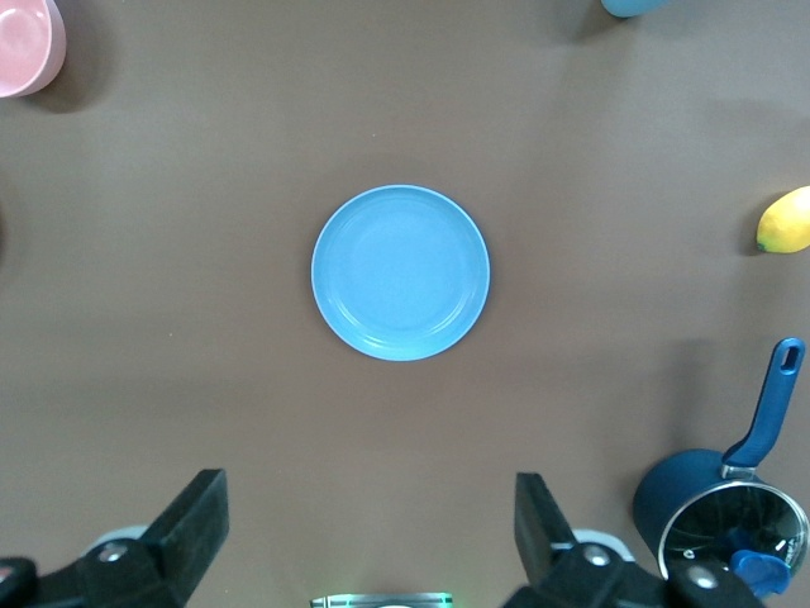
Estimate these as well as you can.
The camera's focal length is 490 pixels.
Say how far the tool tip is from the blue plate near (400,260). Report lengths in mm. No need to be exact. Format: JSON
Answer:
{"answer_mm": 414}
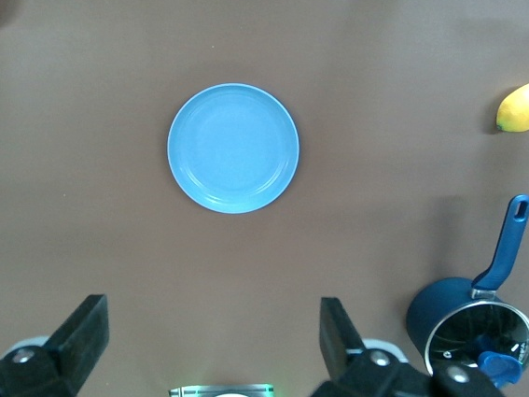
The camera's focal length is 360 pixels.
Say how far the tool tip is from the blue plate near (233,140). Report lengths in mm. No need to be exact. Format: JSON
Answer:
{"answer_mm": 413}
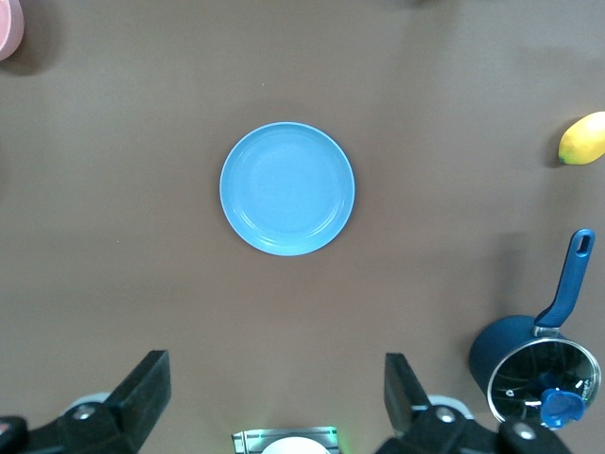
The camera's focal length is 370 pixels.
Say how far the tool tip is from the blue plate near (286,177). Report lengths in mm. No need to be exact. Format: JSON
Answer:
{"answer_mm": 413}
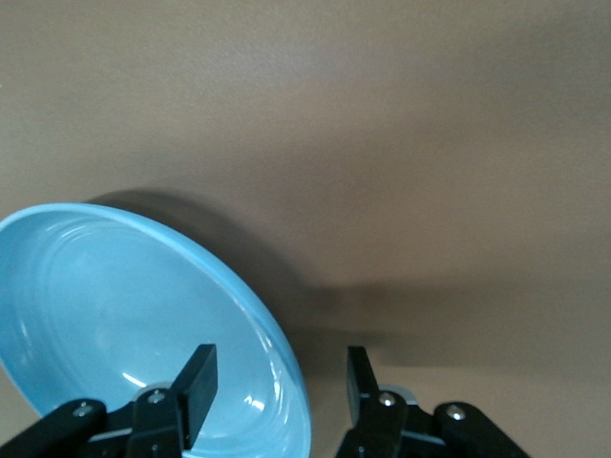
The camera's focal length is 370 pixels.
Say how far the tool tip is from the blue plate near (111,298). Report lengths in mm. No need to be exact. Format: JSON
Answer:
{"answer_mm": 105}
